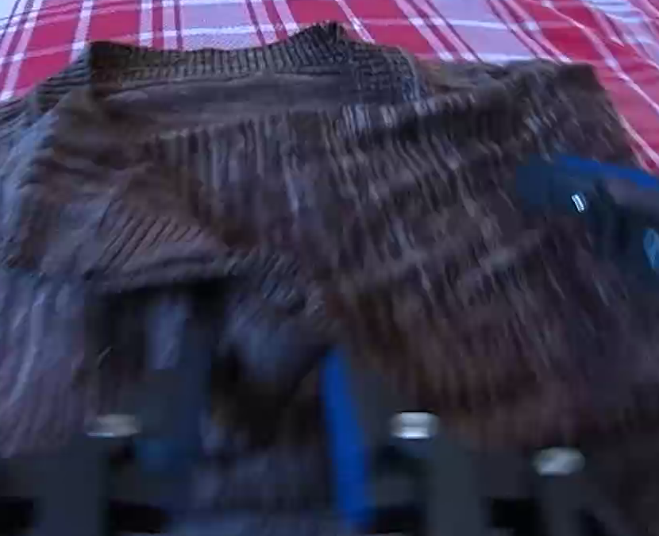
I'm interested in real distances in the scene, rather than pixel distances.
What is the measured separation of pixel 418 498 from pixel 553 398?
0.08m

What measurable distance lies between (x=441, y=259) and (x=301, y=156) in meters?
0.07

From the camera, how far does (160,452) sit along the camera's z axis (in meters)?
0.08

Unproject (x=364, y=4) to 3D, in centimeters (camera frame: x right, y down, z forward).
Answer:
(2.6, -16.3, 27.2)

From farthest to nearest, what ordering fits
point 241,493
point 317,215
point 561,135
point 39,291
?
point 561,135, point 317,215, point 39,291, point 241,493

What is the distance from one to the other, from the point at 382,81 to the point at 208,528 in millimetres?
189

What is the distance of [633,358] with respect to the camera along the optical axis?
13.7 centimetres

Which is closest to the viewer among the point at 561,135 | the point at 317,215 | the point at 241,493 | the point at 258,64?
the point at 241,493

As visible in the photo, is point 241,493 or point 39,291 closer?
point 241,493

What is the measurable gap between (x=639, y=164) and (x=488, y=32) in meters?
0.13

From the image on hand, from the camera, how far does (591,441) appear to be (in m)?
0.12

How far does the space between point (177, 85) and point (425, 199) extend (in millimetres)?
123

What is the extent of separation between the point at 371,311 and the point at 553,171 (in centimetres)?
8.6

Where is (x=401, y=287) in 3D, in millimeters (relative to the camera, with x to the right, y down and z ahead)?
(23, 6, 153)

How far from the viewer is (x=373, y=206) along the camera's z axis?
0.17 m

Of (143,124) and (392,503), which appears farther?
(143,124)

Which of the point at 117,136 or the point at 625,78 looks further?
the point at 625,78

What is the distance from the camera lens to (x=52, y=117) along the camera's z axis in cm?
16.6

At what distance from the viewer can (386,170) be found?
182 mm

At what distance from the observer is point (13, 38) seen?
23.6cm

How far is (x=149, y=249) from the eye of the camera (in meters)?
0.14

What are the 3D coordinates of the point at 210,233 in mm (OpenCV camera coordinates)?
(-38, -11, 153)

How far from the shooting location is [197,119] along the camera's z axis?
0.20 meters
